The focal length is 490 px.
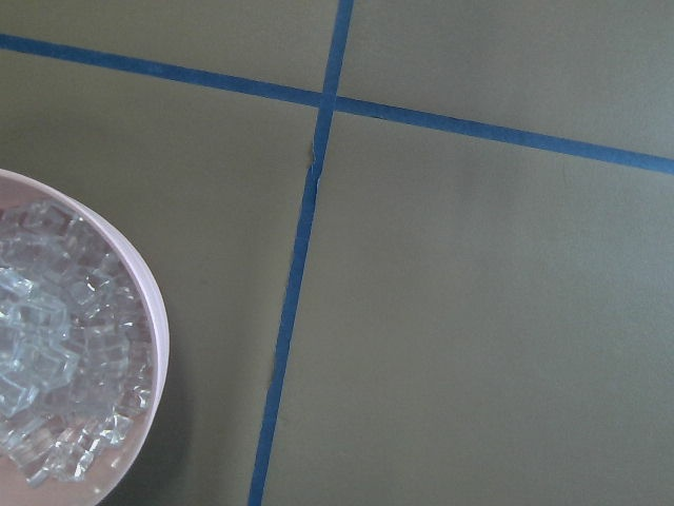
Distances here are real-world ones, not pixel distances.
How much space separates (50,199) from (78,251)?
0.113ft

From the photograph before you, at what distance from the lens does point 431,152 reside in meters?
0.342

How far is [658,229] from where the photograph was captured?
13.68 inches

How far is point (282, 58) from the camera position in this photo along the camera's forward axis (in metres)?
0.337

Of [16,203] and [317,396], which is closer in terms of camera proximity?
[16,203]

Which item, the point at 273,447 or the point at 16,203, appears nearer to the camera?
the point at 16,203

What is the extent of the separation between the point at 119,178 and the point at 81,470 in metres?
0.189

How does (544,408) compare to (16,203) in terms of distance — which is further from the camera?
(544,408)

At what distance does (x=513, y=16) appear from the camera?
33.7cm

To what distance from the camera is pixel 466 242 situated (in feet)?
1.136

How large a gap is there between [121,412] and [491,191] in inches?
11.13

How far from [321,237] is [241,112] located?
0.339ft

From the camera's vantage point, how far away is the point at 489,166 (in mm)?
343

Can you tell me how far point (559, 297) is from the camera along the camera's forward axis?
35.0cm

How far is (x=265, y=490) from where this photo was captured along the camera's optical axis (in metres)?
0.355

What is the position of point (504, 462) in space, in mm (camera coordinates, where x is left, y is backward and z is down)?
(-122, -356, 154)

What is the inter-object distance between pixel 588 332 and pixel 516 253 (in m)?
0.078

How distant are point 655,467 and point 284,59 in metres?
0.400

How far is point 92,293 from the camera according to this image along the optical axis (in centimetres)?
28.6

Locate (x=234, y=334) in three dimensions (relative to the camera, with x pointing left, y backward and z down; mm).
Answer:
(74, -348, 59)

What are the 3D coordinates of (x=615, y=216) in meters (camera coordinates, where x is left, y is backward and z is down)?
(-0.197, -0.347, -0.025)
